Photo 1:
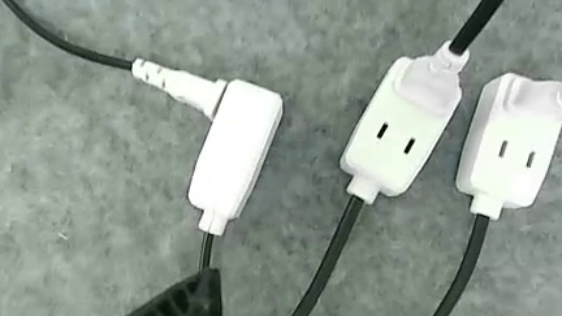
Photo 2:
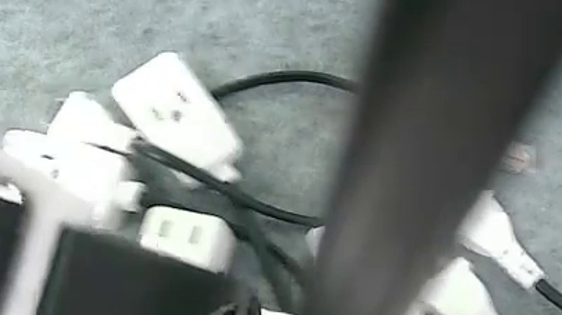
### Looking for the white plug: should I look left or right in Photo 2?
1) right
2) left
2

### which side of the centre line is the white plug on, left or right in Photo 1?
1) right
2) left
1

